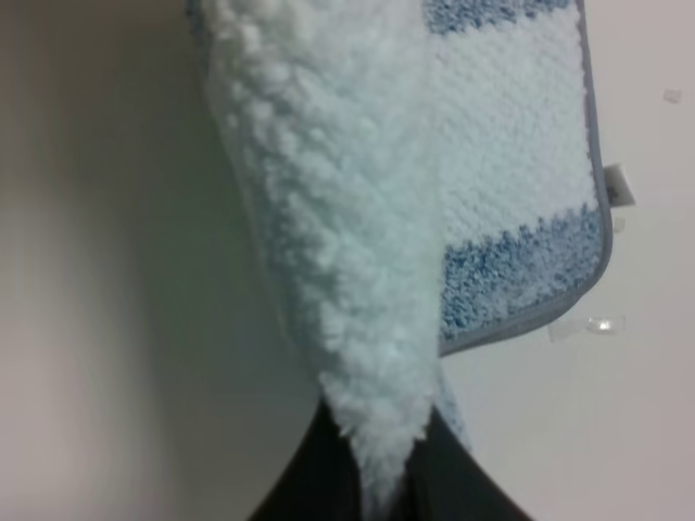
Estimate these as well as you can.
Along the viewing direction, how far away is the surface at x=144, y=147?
It's roughly 25.5 centimetres from the lens.
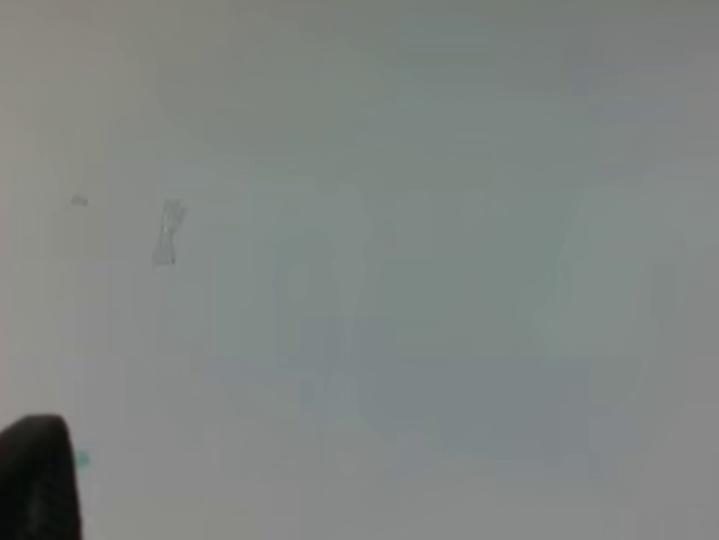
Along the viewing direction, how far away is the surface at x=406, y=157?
It's roughly 51.8 centimetres from the lens.
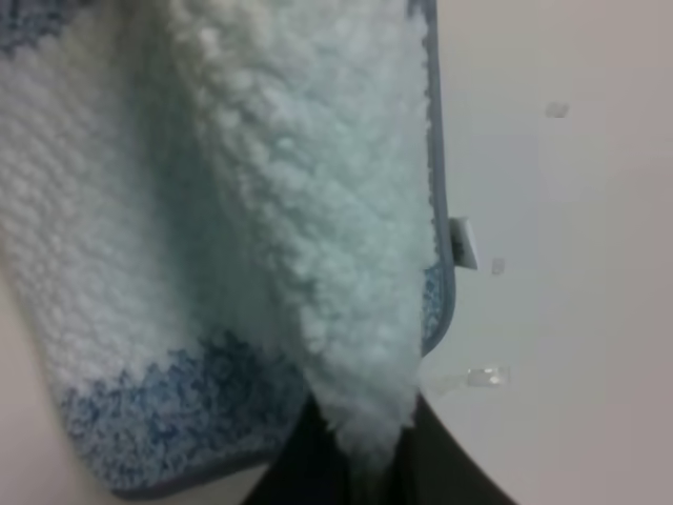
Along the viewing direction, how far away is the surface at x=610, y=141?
It's roughly 27.4 centimetres from the lens.
